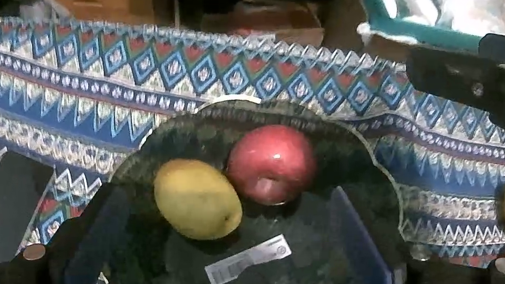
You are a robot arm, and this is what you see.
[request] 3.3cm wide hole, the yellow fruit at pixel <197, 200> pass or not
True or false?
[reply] False.
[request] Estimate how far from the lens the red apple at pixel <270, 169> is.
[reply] About 25.4cm.
